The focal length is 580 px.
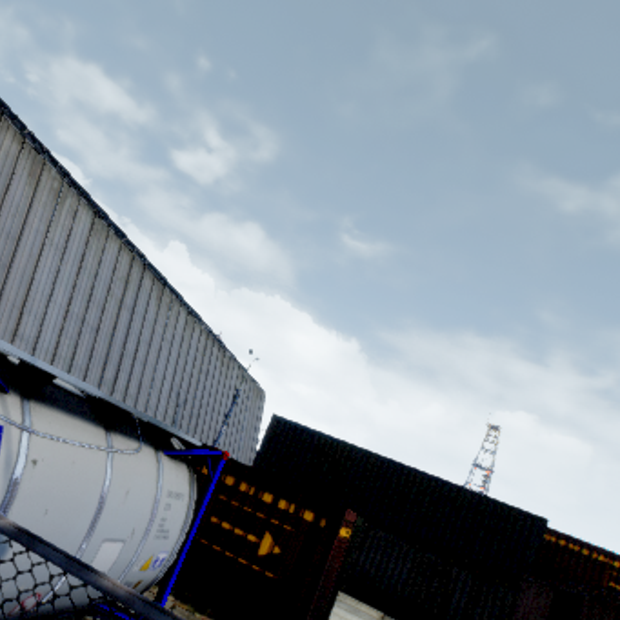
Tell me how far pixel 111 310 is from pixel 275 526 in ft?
69.0

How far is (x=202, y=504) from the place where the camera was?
926 cm

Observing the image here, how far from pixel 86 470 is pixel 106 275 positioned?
80.5 feet

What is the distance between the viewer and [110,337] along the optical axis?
29.6 m

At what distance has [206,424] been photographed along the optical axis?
44.4 m

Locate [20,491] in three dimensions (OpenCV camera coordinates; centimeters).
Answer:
(-263, 166, 493)

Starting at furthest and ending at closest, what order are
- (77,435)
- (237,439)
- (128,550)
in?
(237,439) > (128,550) > (77,435)

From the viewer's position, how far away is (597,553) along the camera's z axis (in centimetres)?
2609

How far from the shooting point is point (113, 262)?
29497 mm

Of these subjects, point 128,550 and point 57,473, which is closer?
point 57,473

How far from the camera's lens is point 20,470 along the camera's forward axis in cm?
491

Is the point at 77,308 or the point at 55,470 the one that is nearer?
the point at 55,470

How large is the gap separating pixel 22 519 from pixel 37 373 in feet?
4.43

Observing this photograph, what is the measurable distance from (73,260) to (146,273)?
285 inches

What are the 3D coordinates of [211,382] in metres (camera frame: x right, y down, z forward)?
(-7.89, 5.84, 44.86)

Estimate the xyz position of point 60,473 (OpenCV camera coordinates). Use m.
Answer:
(-2.51, 1.66, 5.51)

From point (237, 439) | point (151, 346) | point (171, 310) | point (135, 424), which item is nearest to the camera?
point (135, 424)

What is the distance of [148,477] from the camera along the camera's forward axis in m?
7.48

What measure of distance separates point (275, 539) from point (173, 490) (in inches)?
152

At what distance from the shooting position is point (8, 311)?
2188 cm

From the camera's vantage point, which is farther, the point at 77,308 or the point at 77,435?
the point at 77,308

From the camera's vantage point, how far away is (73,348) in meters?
26.4

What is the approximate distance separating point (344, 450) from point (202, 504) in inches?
709
